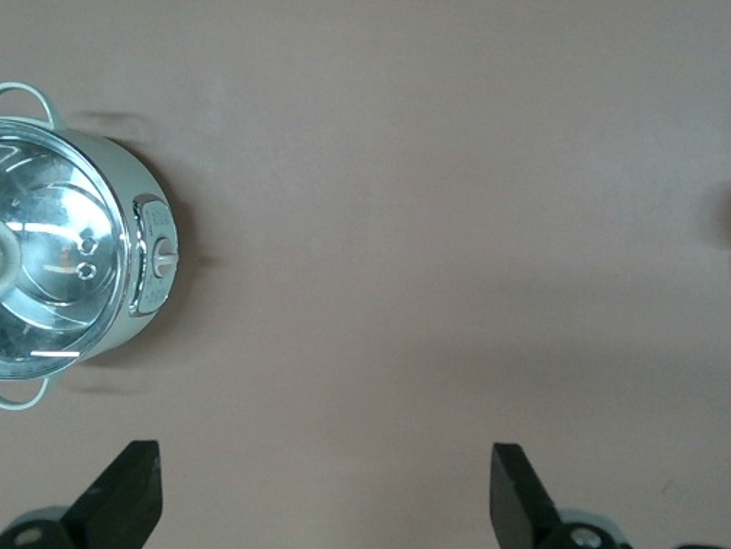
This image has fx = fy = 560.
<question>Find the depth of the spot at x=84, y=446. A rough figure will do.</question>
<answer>671 mm</answer>
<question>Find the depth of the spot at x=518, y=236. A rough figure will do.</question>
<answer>630 mm</answer>
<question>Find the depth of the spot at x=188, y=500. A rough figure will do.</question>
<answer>676 mm</answer>
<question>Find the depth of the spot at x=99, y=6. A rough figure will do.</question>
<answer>609 mm</answer>
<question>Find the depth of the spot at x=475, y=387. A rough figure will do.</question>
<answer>652 mm</answer>
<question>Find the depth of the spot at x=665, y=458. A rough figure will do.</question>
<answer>657 mm</answer>
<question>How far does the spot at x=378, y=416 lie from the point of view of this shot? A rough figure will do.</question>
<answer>658 mm</answer>
